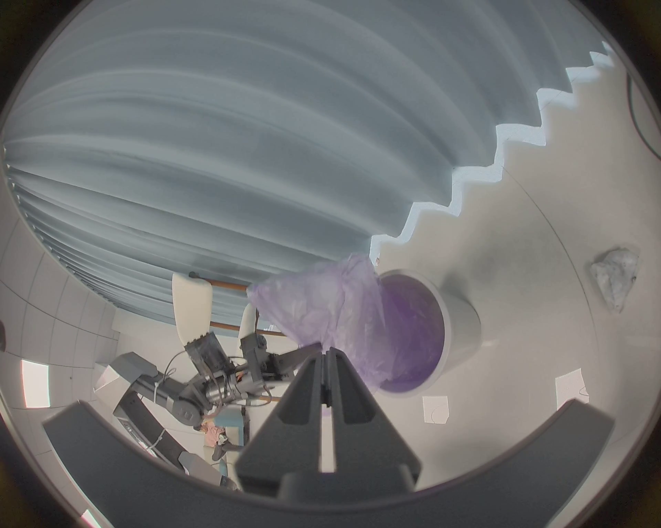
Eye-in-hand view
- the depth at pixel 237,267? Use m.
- 0.799 m
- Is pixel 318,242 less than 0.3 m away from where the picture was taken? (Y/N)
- N
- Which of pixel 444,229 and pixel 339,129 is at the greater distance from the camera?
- pixel 444,229
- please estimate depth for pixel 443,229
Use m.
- 0.478 m
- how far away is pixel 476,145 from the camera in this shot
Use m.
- 0.316 m
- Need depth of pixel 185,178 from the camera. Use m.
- 0.425 m
